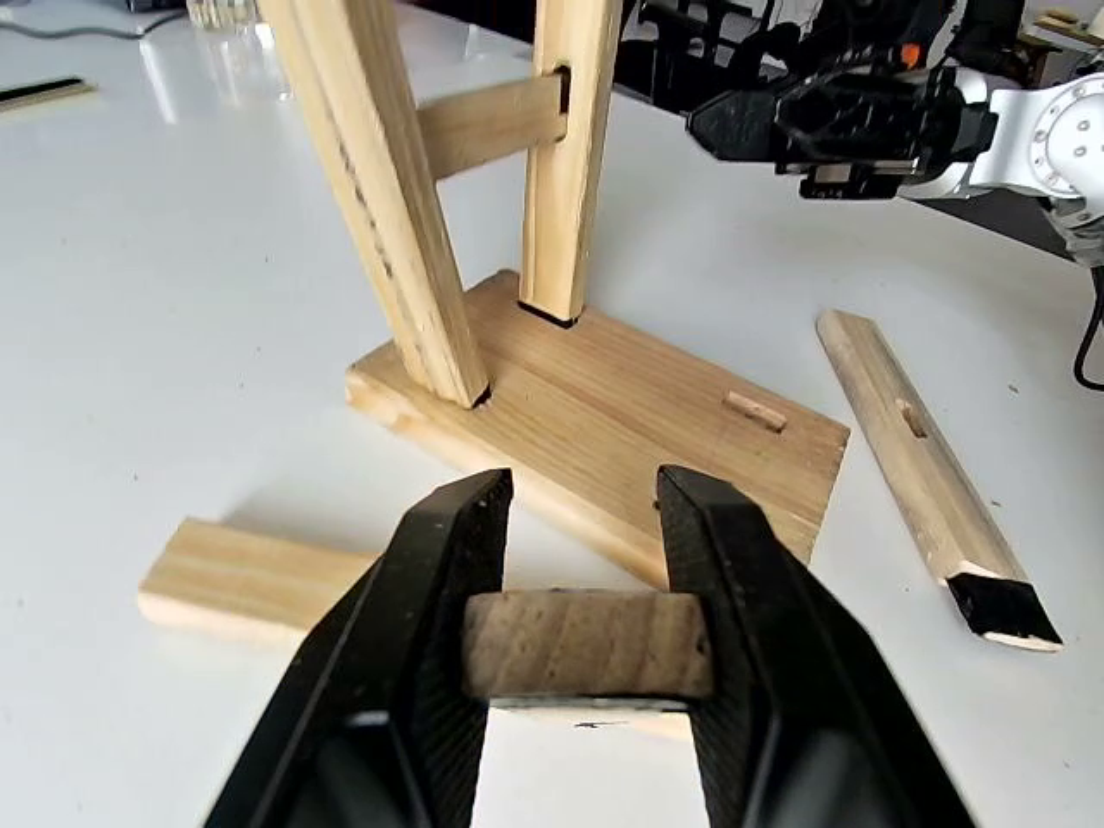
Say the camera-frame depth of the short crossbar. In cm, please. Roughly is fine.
7
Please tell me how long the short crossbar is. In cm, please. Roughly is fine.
3
